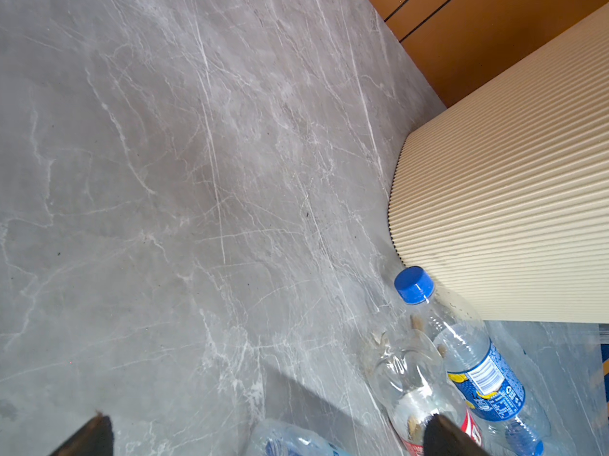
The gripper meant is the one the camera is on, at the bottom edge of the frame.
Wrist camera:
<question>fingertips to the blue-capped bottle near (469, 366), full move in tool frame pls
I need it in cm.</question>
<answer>19.1 right; 14.1 down; 16.3 forward</answer>
